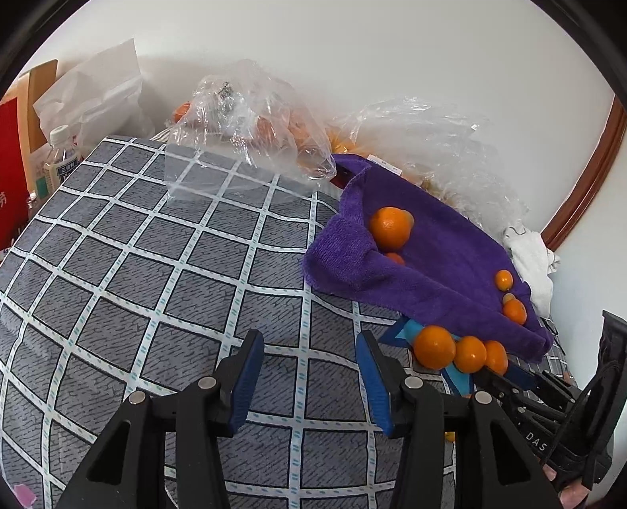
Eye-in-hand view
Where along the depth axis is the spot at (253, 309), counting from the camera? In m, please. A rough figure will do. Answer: The camera is 0.14 metres from the spot at (253, 309).
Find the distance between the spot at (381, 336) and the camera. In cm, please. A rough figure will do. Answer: The depth is 16 centimetres.
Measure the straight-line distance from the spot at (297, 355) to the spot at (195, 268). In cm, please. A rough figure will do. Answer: 8 centimetres
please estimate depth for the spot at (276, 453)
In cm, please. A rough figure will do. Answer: It's about 9 centimetres away.
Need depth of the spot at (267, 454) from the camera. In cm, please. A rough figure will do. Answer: Roughly 8 centimetres from the viewpoint.
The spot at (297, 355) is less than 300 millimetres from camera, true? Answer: yes
